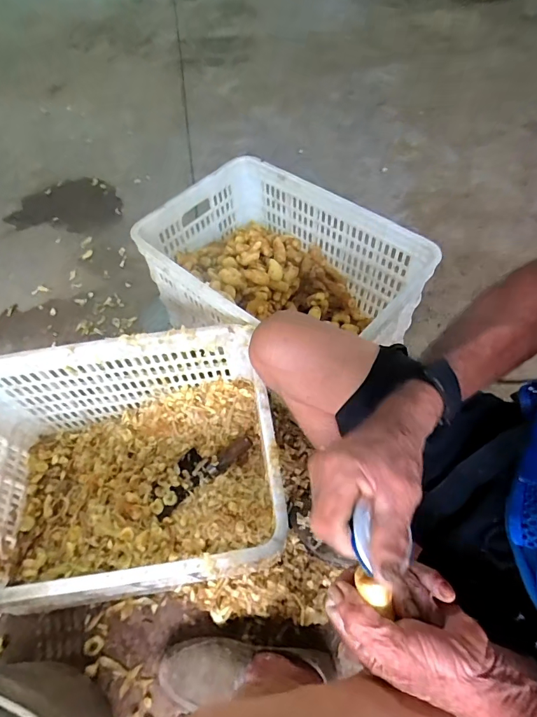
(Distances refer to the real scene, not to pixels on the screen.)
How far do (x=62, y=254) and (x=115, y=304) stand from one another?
0.29 m

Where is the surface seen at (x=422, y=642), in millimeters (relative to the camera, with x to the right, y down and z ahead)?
(109, 201, 287)

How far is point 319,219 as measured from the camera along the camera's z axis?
3.009ft

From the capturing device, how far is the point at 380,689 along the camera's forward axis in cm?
30.2

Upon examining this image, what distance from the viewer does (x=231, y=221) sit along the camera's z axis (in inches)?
40.80

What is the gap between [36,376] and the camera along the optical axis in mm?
706

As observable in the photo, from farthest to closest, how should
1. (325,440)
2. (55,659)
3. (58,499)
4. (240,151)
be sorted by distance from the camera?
(240,151)
(58,499)
(55,659)
(325,440)

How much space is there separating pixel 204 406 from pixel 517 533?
55.9 cm

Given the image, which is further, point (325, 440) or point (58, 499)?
point (58, 499)

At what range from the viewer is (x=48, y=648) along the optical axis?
68.5cm

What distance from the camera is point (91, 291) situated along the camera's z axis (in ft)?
3.76

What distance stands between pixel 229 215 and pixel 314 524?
2.912 ft

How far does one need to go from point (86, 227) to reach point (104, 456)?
2.907 feet

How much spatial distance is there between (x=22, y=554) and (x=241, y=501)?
41.7cm

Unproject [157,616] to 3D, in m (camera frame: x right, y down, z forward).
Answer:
(-0.192, 0.446, 0.701)

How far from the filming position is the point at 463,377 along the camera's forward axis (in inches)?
14.17

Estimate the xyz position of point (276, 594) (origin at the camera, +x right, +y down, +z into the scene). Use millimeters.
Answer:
(13, 390, 671)

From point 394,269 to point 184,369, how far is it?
47.7 cm

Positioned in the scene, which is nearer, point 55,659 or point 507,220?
point 55,659

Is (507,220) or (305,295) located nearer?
(305,295)

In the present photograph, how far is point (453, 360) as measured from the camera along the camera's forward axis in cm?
35.8

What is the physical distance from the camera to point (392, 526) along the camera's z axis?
0.28 metres

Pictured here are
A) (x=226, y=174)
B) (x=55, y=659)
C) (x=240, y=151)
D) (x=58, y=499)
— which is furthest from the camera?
(x=240, y=151)
